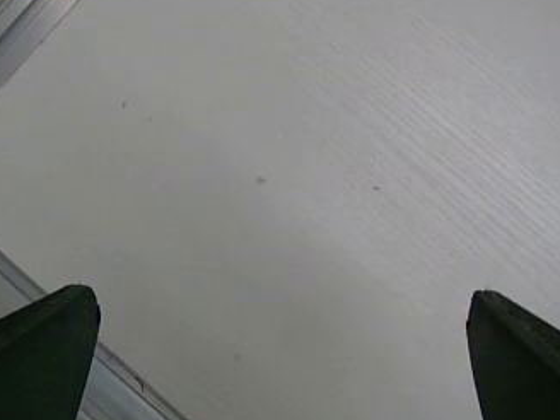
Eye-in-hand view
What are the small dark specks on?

the pale, flat surface

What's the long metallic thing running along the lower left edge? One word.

rail

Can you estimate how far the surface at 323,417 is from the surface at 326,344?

42mm

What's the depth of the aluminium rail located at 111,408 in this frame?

392mm

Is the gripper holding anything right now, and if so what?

nothing, it's open and empty

